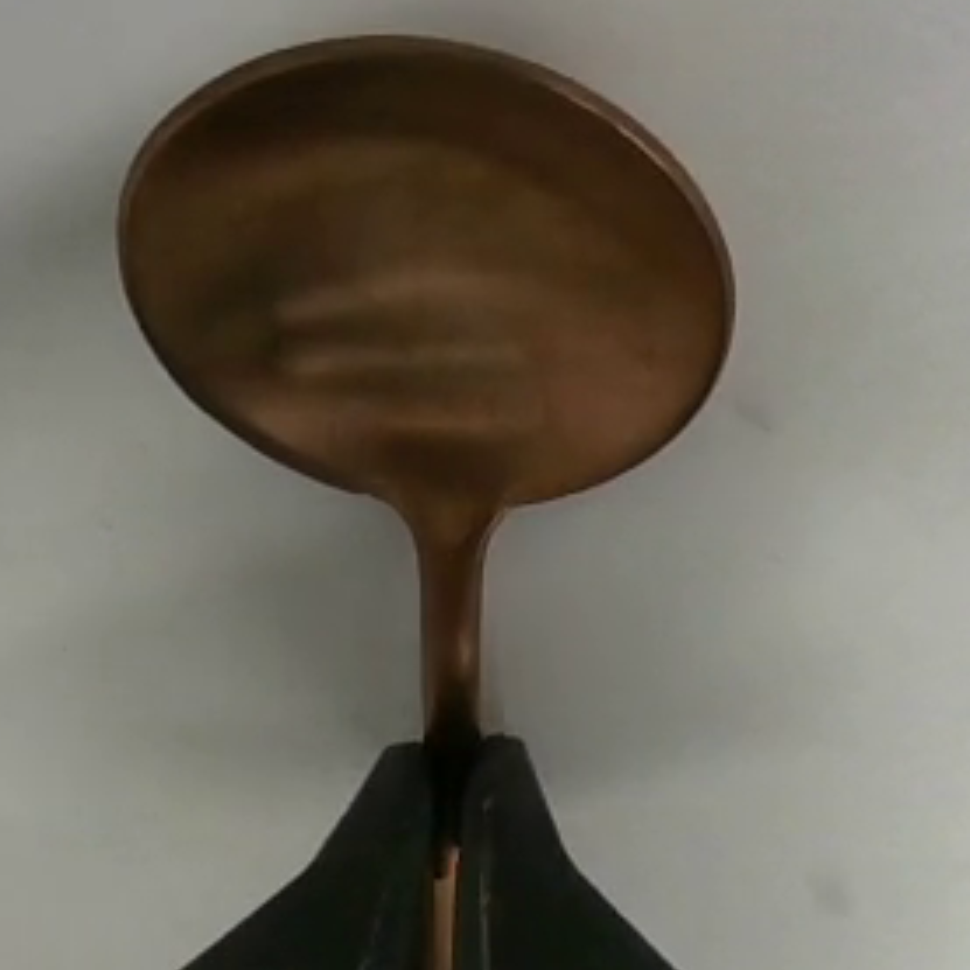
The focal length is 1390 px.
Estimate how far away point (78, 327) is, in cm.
13.3
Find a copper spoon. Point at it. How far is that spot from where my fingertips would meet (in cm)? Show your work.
Where the fingertips would meet: at (462, 771), depth ≈ 14.9 cm
Copper spoon: at (421, 267), depth ≈ 11.8 cm
Forward = object depth - fingertip depth = 11.8 - 14.9 = -3.1 cm
Right of the fingertips ≈ -0.2 cm
Down from the fingertips ≈ -4.7 cm
Distance = √(forward² + right² + down²) = √((-3.1)² + (-0.2)² + (-4.7)²) = 5.6 cm
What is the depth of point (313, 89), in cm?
11.2
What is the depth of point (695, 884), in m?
0.160
